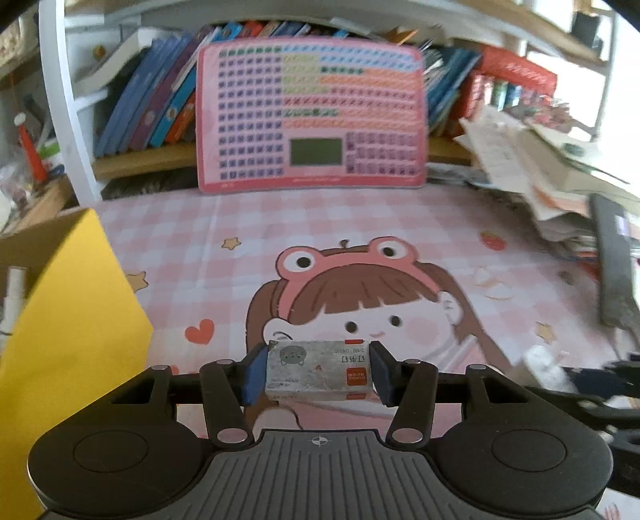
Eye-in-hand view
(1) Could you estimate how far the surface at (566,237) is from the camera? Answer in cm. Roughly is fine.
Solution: 28 cm
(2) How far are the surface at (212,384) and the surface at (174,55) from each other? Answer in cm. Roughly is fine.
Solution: 47 cm
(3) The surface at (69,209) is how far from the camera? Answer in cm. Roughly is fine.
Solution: 38 cm
